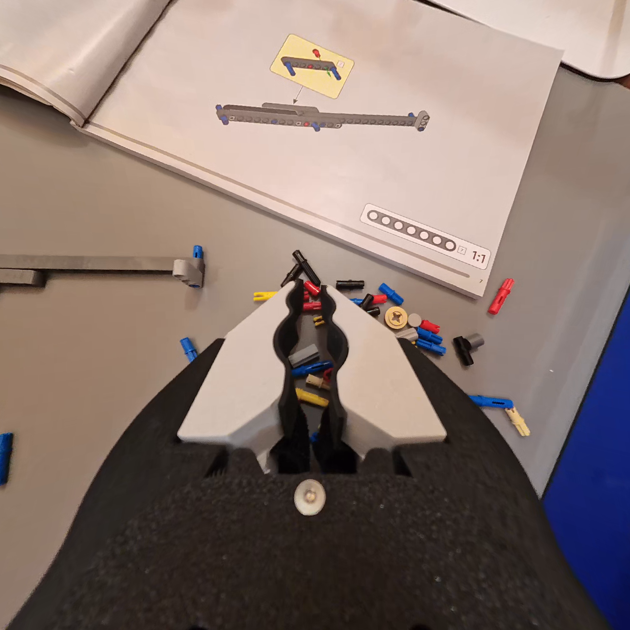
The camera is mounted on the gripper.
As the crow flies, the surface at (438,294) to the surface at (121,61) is 24.9 centimetres.
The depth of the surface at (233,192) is 16.1 centimetres.
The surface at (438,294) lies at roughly 15.6 centimetres from the camera.
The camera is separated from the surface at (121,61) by 17.0 centimetres.
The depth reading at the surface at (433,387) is 7.6 centimetres.
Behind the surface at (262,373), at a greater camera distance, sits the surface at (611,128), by 10.0 centimetres.
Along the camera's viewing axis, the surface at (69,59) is 15.5 centimetres out.
